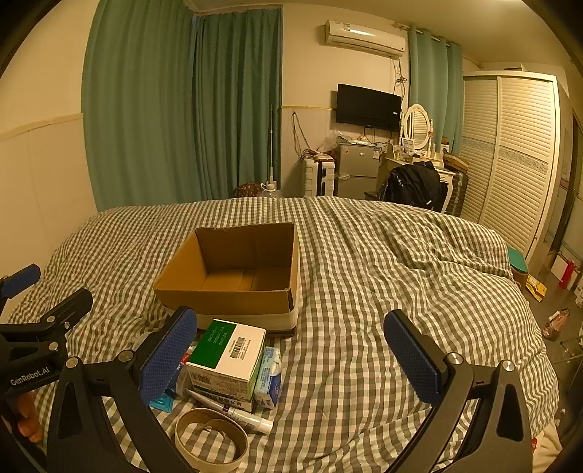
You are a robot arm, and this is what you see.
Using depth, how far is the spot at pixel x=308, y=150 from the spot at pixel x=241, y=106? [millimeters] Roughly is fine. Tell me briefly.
I get 877 millimetres.
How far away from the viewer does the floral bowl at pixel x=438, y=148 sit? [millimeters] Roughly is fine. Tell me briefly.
I can't find the floral bowl in this picture.
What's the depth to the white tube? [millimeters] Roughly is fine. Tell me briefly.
Roughly 211 millimetres from the viewpoint.
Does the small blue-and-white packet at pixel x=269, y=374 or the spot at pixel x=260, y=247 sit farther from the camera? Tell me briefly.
The farther one is the spot at pixel x=260, y=247.
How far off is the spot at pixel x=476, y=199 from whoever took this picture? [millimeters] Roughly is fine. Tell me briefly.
It's roughly 1889 millimetres from the lens.
